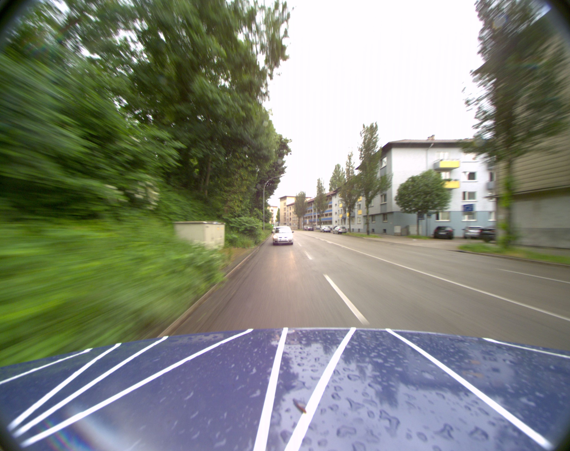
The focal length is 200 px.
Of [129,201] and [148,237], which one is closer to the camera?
[148,237]

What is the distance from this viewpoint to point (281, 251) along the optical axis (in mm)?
13071

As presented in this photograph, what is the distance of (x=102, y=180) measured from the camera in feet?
21.3

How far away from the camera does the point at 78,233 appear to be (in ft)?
16.5

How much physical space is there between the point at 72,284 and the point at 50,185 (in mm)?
3876

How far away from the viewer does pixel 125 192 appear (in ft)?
21.9

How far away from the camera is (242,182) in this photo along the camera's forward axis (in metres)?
16.1

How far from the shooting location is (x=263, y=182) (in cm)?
3342

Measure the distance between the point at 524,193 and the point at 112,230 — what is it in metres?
21.2

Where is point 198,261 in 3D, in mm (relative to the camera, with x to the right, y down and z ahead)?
(-2314, 875, 5252)

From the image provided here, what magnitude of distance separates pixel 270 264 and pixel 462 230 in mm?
30839

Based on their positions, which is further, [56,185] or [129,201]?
[129,201]

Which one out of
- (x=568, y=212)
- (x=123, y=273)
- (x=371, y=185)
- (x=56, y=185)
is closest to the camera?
(x=123, y=273)

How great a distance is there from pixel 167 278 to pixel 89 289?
1754mm

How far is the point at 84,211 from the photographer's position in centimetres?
552

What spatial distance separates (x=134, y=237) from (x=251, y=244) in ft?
25.1

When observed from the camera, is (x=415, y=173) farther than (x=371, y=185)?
Yes

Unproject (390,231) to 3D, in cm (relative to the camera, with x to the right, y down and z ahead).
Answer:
(1477, 53, 2839)

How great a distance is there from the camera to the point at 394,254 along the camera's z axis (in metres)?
9.78

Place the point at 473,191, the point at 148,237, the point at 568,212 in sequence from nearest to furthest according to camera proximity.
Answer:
the point at 148,237, the point at 568,212, the point at 473,191

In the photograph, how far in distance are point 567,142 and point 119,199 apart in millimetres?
21342

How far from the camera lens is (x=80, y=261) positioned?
3261 mm

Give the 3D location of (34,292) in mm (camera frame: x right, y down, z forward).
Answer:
(-2715, 697, 2164)
